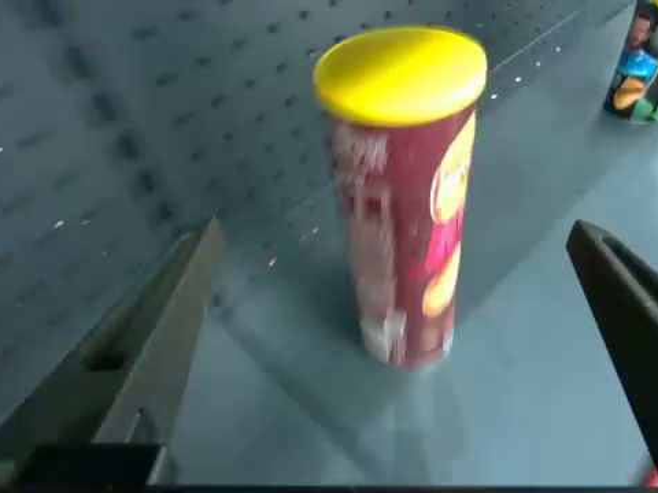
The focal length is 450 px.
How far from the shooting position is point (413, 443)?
10.99 inches

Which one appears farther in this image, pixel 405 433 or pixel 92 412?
pixel 405 433

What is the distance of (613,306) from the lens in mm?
101

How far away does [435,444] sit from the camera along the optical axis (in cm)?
27.6

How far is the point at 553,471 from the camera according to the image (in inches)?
9.95

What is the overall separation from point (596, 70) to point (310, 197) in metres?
0.452

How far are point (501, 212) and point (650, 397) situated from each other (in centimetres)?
34.2

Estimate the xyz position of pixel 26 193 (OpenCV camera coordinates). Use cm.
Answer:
(-15.4, -2.7, 24.6)

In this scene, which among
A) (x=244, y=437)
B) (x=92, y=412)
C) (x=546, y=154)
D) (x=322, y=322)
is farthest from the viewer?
(x=546, y=154)

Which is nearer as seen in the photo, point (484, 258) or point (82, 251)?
point (82, 251)

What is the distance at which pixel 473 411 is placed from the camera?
28.6 centimetres

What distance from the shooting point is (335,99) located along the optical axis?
182mm

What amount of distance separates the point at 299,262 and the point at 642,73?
0.383 meters

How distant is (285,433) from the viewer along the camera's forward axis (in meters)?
0.297

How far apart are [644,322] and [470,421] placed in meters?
0.218

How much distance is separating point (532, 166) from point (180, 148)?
343 millimetres

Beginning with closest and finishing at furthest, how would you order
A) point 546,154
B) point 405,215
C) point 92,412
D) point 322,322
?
point 92,412 < point 405,215 < point 322,322 < point 546,154

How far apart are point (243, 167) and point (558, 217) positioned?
0.277 meters

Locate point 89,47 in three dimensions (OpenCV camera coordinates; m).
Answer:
(-0.117, -0.098, 0.235)

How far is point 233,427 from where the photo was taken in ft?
1.003

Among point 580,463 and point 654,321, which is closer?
point 654,321

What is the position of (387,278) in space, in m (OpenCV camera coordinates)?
(0.032, 0.018, 0.244)

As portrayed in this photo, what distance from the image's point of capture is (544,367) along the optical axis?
0.977ft
